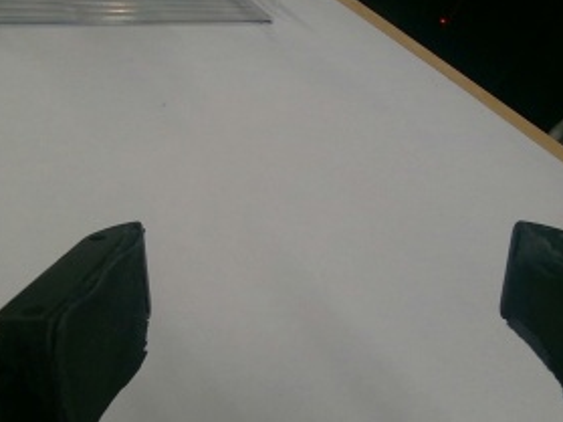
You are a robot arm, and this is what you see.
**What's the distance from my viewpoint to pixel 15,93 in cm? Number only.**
23.2

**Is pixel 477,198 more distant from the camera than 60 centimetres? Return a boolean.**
false

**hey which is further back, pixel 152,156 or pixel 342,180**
pixel 342,180

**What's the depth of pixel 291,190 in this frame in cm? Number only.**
24.8

